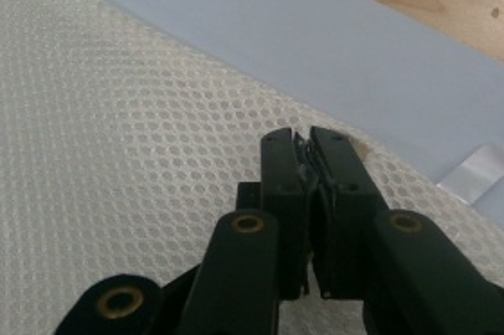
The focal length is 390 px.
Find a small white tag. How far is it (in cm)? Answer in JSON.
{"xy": [477, 170], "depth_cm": 12.3}
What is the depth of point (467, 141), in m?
0.128
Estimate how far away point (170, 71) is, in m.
0.134
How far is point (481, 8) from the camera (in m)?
0.172
